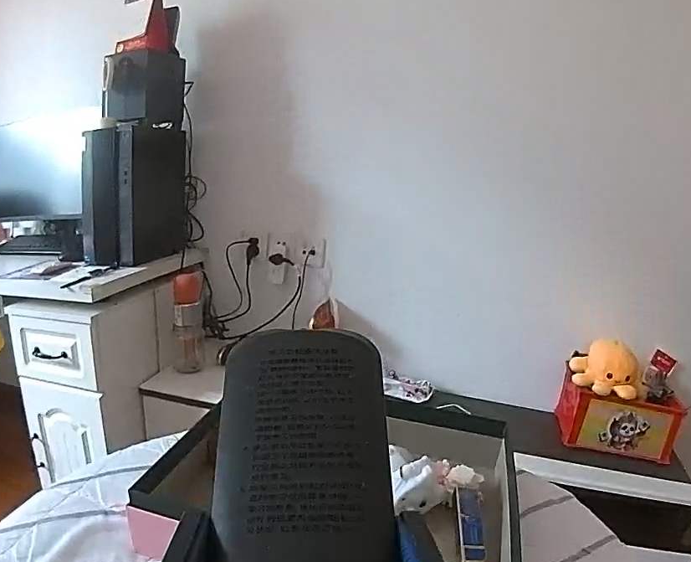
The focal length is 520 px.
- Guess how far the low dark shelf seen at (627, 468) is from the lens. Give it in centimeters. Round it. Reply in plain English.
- The range from the camera to the low dark shelf seen at (627, 468) is 107 centimetres.
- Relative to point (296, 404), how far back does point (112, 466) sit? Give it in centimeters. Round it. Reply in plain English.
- From the viewpoint, point (112, 466) is farther than point (296, 404) by approximately 29 centimetres.
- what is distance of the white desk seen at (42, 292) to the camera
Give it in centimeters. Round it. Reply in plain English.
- Along the camera's viewing axis, the white desk seen at (42, 292) is 104 centimetres out.
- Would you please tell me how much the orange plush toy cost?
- Sorry, I can't tell from the photo.
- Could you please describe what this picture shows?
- It shows a room with a white desk holding a monitor and black computer equipment, a plain wall with plugged-in cables, an open box containing soft toys in front, and an orange plush toy on a red box to the right.
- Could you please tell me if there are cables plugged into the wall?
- Yes, there are.
